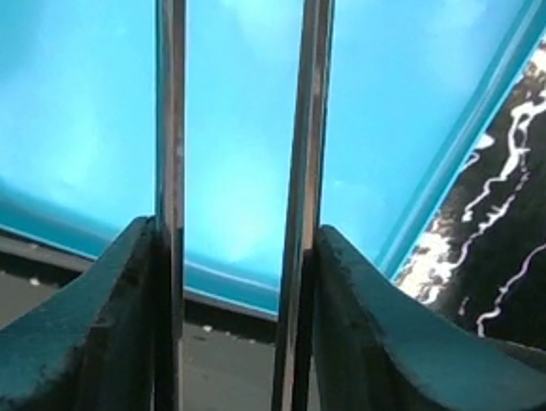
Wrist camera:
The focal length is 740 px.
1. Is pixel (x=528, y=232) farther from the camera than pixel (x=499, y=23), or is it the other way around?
pixel (x=528, y=232)
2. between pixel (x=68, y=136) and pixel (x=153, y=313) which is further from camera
pixel (x=68, y=136)
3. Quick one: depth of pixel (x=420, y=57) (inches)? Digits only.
9.9
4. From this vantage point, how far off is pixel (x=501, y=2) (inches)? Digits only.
9.3
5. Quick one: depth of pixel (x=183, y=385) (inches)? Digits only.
15.4
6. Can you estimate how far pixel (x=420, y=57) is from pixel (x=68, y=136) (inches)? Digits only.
5.4
